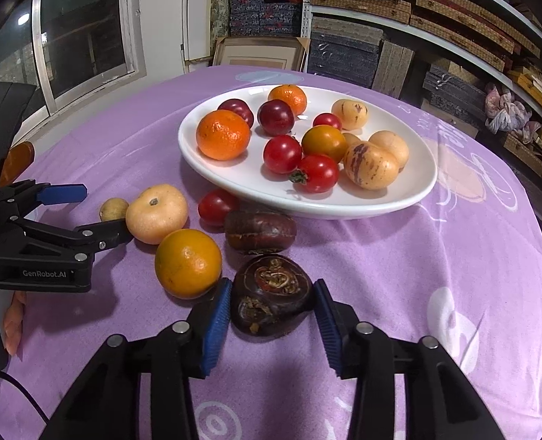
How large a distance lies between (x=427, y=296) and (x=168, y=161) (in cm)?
25.8

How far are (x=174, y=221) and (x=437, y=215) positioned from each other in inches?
8.95

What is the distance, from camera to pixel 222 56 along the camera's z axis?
47.15 inches

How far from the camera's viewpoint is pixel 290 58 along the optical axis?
1.031m

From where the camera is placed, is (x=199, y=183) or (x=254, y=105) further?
(x=254, y=105)

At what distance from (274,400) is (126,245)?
143mm

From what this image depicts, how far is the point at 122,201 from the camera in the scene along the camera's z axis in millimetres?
146

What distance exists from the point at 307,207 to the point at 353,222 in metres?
0.060

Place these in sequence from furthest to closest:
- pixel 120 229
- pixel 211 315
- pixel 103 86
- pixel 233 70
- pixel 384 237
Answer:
pixel 103 86 > pixel 233 70 > pixel 384 237 > pixel 120 229 > pixel 211 315

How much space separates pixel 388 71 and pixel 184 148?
124.4 cm

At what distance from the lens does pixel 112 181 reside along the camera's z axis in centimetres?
19.5

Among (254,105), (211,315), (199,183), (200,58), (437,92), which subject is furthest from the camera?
(200,58)

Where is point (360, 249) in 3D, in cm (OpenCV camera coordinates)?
(6.2, 2.0, 14.7)

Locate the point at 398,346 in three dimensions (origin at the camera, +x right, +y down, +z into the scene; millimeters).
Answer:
(47, 46, 64)

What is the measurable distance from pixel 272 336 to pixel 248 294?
0.099 feet

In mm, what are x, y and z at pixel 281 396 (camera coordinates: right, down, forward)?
(5, 87, 87)

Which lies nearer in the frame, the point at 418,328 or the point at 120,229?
the point at 418,328

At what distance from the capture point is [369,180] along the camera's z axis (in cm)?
15.6

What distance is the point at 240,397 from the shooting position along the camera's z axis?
86mm

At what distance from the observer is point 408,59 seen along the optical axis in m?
0.775

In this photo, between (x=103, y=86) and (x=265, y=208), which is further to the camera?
(x=103, y=86)

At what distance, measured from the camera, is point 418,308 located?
11.7 centimetres

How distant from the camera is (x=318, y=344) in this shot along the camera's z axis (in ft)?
0.347
